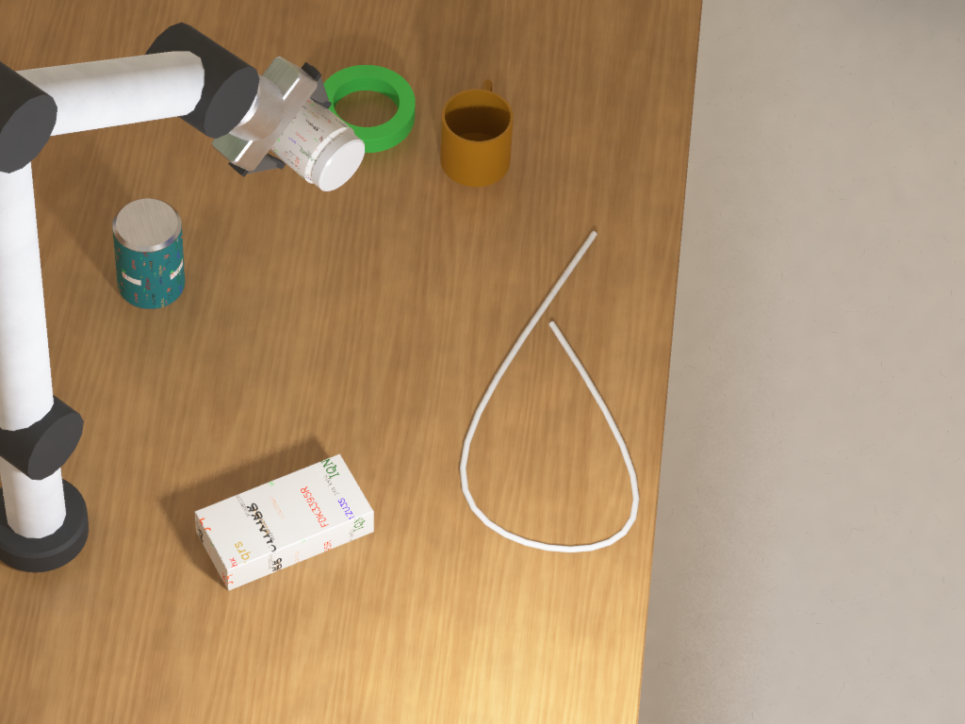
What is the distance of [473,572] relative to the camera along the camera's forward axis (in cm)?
347.5

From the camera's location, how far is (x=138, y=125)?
12.516 feet

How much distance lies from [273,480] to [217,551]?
0.10m

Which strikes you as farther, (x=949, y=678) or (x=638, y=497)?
(x=949, y=678)

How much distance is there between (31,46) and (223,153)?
23.54 inches

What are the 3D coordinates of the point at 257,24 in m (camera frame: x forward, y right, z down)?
(3.912, -0.263, -0.395)

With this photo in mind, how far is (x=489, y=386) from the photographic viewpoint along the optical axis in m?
3.61

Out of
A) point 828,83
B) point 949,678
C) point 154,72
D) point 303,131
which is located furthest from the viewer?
point 828,83

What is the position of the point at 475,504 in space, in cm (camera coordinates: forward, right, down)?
(351.8, -0.7, 15.0)

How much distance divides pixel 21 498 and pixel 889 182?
1873 mm

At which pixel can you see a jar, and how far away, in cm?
(319, 147), 343.6 cm

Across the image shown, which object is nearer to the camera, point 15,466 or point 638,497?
point 15,466

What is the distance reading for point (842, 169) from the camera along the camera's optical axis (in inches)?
192.33

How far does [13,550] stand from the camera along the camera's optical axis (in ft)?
11.26

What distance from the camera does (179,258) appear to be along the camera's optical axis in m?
3.62

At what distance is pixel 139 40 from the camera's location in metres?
3.89

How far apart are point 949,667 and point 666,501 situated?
0.44m

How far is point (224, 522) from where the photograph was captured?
3454mm
